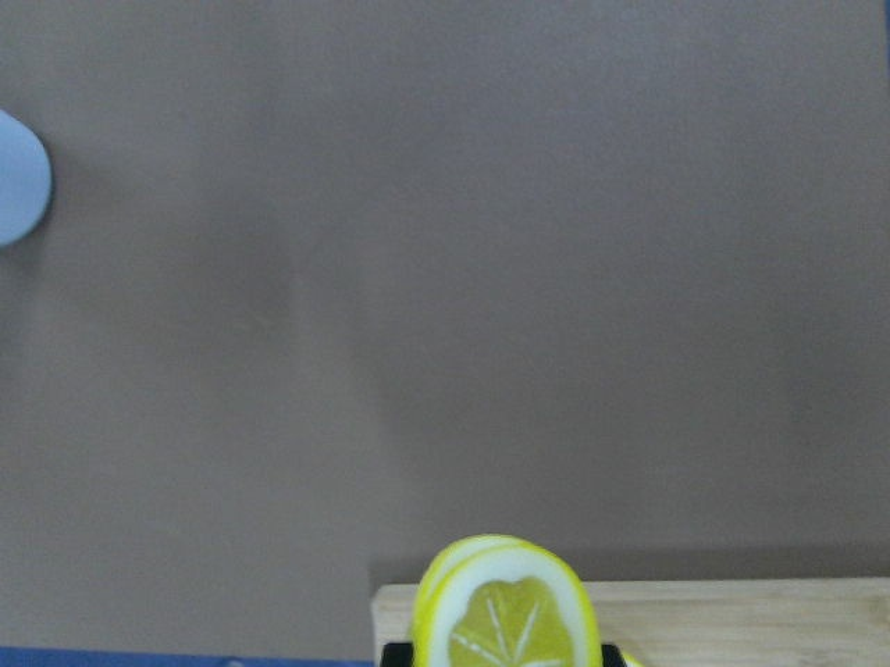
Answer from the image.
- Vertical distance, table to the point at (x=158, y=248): 0 mm
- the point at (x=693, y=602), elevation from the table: 19 mm
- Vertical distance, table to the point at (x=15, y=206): 20 mm
